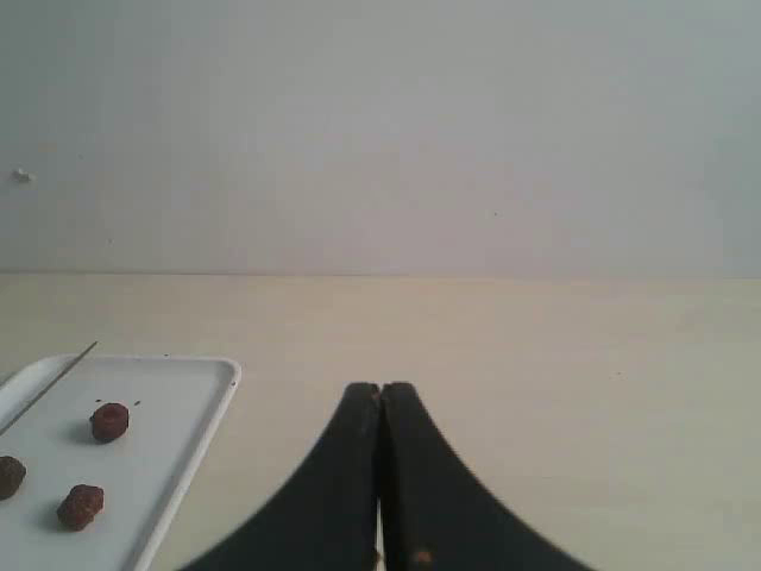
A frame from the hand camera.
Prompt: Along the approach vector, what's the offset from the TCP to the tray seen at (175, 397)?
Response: The tray seen at (175, 397): 0.314m.

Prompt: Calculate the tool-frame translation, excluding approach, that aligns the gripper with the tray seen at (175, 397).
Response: Move 0.162m to the left and 0.201m down.

